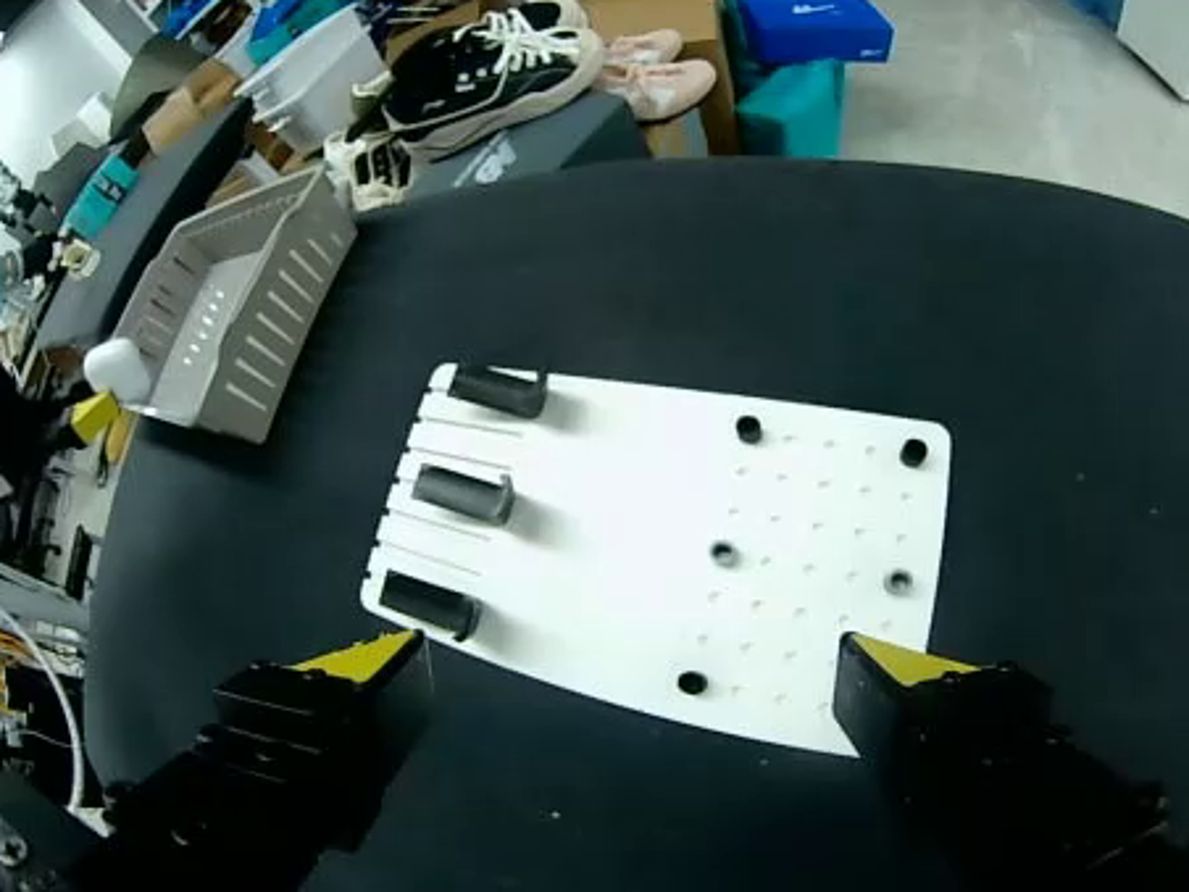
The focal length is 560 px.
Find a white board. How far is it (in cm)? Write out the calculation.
Pixel: (677, 540)
Edge pixels: (632, 710), (678, 389)
Apparent size = √((678 - 632)² + (710 - 389)²) = 324 px
Real size ≈ 16.0 cm
Distance from the camera = focal length × real size / apparent size = 560 × 16.0 / 324 = 27.7 cm
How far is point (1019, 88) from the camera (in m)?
1.22
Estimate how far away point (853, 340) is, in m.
0.28
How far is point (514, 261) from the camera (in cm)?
36.6
